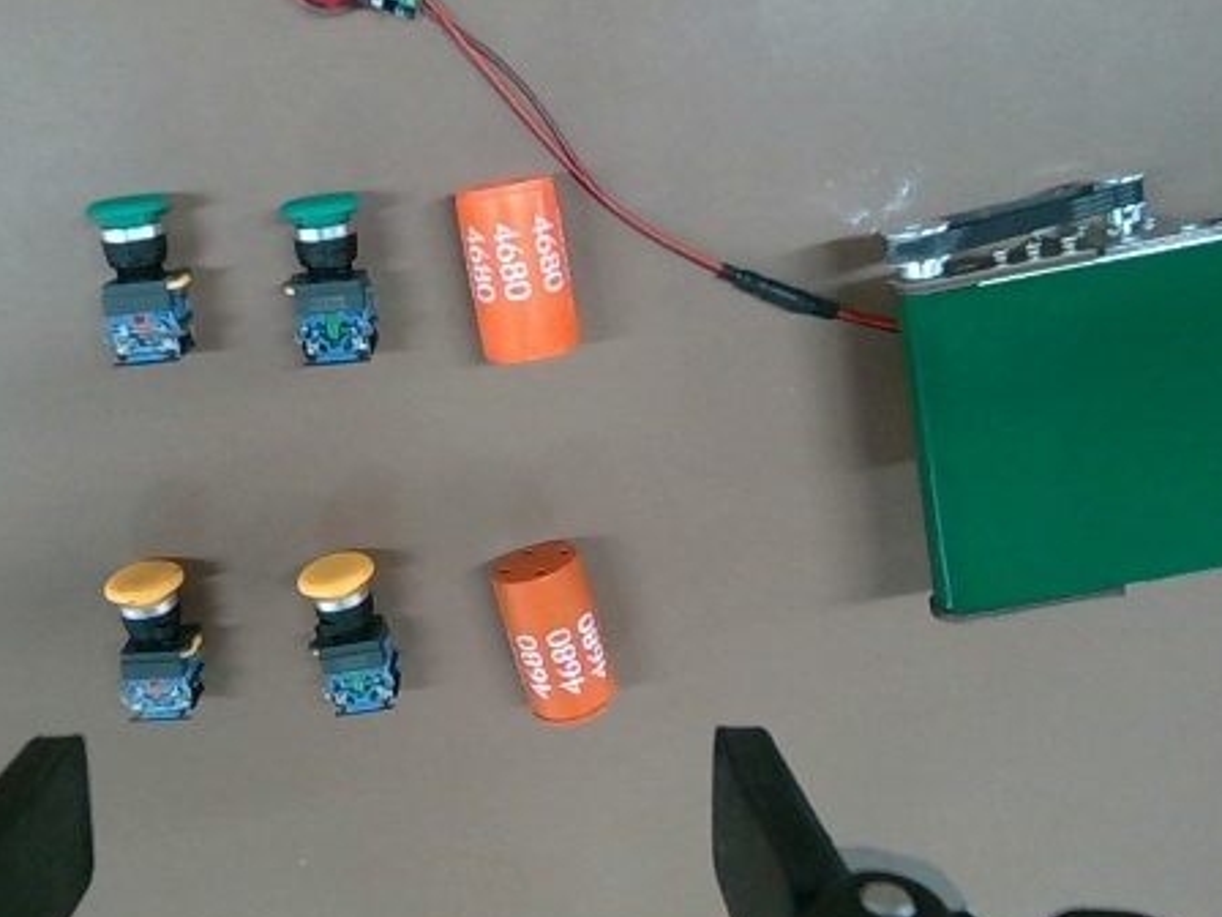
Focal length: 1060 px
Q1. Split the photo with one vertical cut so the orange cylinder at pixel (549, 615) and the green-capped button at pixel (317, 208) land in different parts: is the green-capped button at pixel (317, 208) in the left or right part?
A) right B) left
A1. B

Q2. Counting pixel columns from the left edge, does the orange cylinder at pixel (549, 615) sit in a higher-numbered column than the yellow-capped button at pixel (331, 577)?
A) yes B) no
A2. A

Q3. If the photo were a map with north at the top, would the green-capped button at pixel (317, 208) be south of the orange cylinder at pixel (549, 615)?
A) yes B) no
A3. B

